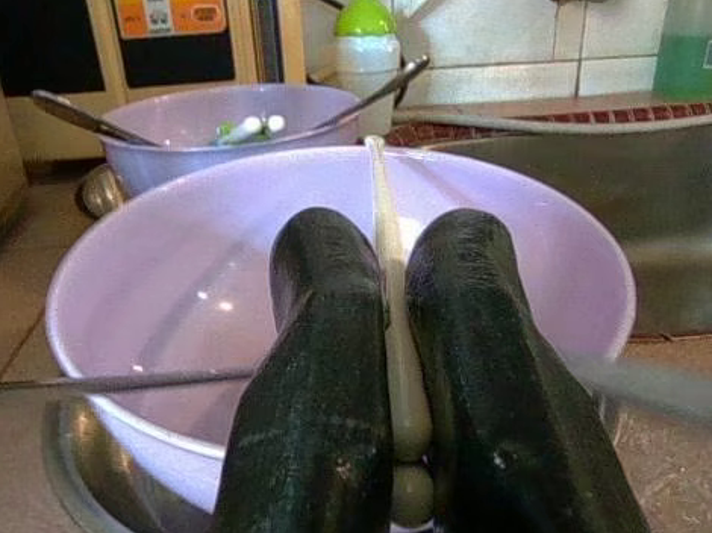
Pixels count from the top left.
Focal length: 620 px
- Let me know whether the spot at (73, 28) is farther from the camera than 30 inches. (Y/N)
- N.
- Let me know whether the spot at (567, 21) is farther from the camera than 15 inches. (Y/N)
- Y.
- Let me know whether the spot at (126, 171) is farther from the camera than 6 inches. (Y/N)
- Y.
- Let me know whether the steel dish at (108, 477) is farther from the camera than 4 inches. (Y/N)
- Y.
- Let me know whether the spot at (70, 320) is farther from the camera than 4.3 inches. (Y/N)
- Y.
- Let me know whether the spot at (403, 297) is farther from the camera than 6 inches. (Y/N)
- N.
